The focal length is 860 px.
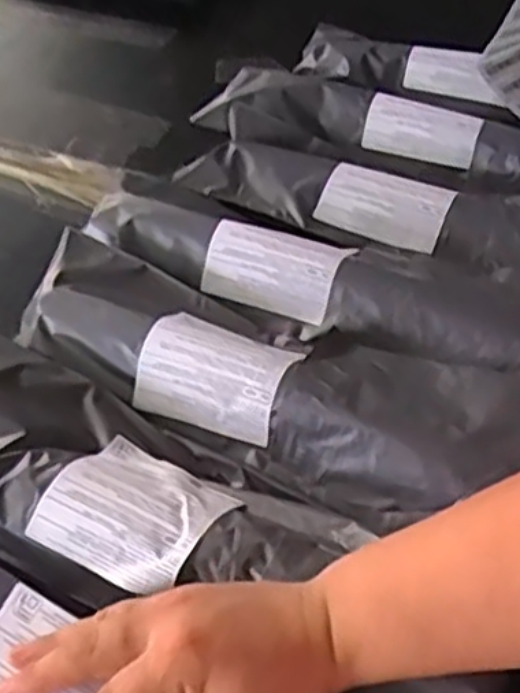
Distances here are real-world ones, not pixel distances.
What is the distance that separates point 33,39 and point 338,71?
13.58 inches

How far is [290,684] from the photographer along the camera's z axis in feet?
1.268

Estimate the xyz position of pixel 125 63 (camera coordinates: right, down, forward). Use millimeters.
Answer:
(-138, -291, 915)

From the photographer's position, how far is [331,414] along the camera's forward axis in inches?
20.74

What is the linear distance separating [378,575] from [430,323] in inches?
8.95

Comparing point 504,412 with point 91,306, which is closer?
point 504,412

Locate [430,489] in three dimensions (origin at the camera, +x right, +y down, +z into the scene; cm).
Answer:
(10.2, 8.6, 50.5)

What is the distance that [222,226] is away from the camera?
639 mm

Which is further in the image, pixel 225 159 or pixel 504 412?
pixel 225 159

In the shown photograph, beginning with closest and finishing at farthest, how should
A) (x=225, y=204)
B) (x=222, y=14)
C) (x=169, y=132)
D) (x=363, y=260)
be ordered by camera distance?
(x=363, y=260) → (x=225, y=204) → (x=169, y=132) → (x=222, y=14)

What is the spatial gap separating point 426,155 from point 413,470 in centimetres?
32.5

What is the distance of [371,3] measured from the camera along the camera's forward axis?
109.3 cm

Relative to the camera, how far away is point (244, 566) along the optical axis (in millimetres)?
470

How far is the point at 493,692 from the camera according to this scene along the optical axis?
1.365ft

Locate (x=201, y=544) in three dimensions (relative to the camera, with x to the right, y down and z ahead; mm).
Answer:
(-32, 110, 478)

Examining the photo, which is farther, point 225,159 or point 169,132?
point 169,132

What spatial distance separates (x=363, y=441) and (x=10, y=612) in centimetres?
21.9

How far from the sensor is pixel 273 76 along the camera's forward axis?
777mm

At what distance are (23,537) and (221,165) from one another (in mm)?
343

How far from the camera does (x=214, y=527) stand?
487 millimetres

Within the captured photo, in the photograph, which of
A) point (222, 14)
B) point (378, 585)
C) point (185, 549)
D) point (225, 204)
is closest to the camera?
point (378, 585)

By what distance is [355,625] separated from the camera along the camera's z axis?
388 mm

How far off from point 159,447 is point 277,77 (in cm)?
38.0
